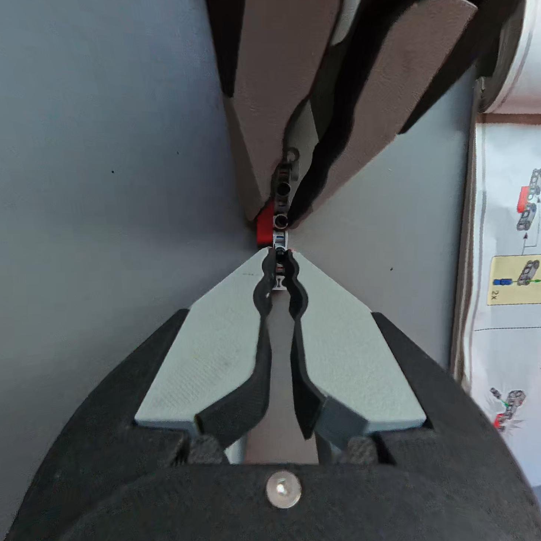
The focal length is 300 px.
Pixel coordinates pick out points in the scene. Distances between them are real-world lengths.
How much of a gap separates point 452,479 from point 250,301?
68 millimetres

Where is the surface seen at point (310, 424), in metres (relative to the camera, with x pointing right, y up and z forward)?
(0.010, -0.039, 0.074)

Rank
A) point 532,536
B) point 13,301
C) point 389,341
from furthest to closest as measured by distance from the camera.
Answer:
point 13,301 > point 389,341 > point 532,536

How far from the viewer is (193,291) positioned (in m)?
0.163

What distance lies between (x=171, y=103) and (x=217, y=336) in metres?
0.120

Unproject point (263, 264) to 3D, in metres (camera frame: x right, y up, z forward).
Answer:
(-0.003, 0.002, 0.123)

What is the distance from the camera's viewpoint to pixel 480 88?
157mm

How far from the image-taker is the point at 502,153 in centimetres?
16.4

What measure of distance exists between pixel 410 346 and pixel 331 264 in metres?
0.092

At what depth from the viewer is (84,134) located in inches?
5.75

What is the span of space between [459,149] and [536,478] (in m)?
0.245

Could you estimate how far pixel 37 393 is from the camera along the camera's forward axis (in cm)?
16.2

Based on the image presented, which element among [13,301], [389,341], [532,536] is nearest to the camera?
[532,536]

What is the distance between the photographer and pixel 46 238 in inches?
5.94

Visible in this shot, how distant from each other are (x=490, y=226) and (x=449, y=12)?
118 millimetres

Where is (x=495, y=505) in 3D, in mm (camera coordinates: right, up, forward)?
(39, -40, 48)

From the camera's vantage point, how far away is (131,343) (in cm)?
16.4

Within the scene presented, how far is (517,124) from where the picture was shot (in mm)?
163

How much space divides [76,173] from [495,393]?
272mm

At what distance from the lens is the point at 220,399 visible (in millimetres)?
67

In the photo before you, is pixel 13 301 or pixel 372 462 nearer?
pixel 372 462

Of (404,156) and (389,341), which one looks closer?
(389,341)
